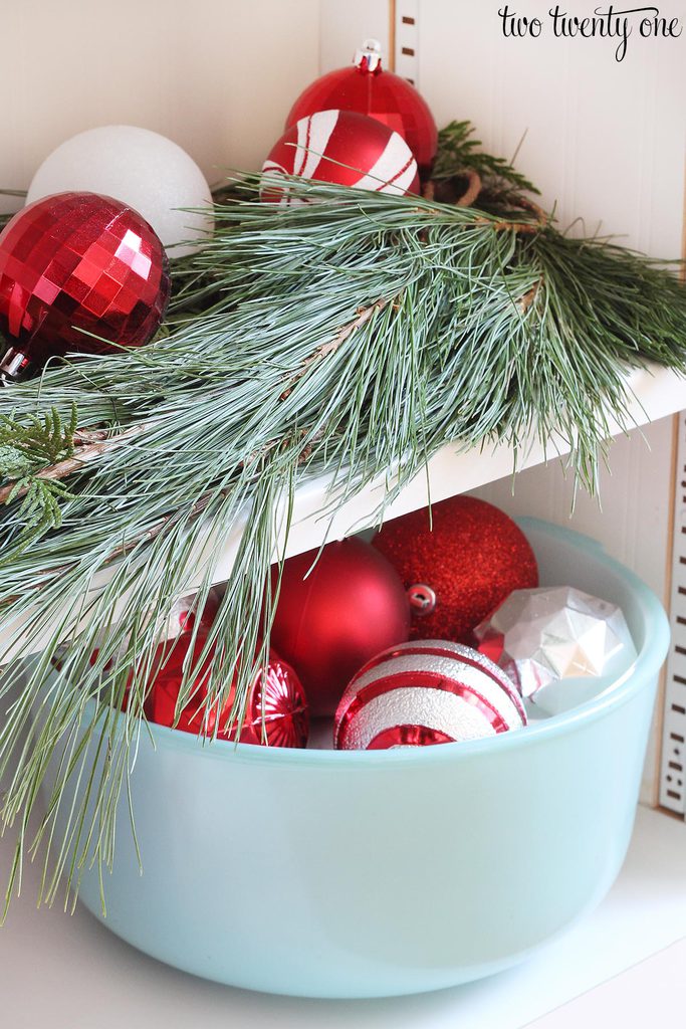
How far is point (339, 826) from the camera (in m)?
0.94
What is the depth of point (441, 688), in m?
0.96
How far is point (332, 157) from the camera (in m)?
1.01
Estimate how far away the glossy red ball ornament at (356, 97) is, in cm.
106.1
